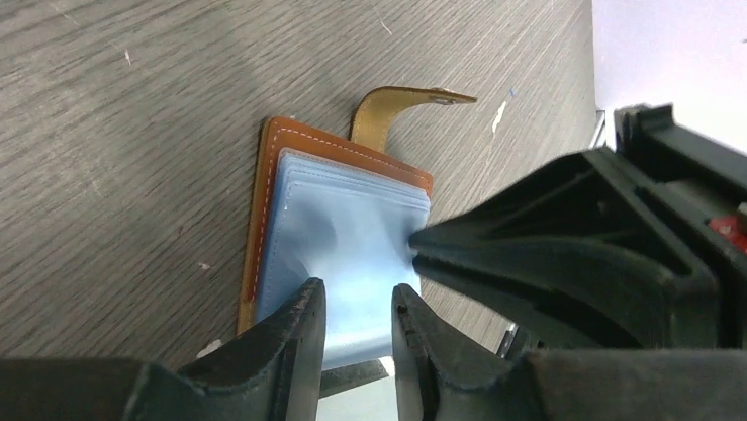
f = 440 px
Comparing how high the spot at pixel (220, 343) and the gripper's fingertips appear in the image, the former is lower.
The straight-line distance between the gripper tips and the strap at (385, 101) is 7.3cm.
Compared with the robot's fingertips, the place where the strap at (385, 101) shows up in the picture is higher.
